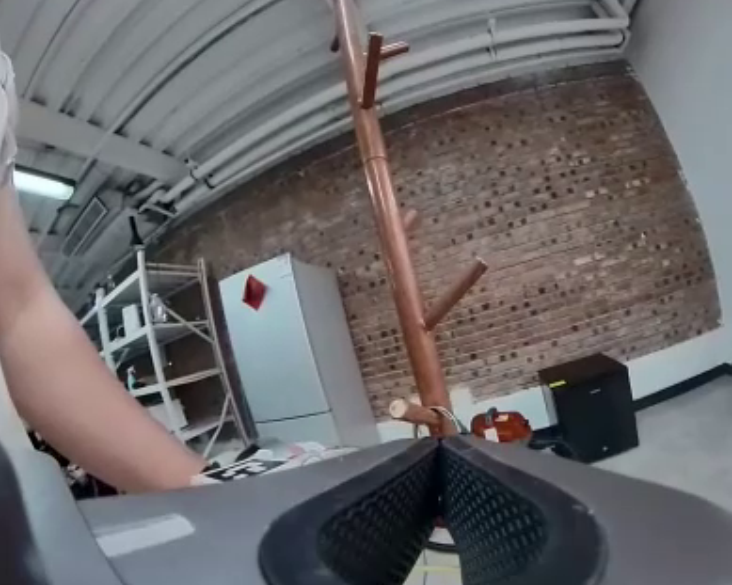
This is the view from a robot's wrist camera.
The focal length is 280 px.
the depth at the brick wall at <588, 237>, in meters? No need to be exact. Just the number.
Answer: 1.40
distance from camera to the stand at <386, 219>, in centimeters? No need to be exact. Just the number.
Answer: 30
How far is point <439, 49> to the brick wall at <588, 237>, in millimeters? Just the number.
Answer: 1484
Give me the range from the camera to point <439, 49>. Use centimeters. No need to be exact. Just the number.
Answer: 135
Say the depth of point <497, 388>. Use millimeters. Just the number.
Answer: 1616
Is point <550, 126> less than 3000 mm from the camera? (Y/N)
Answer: Y
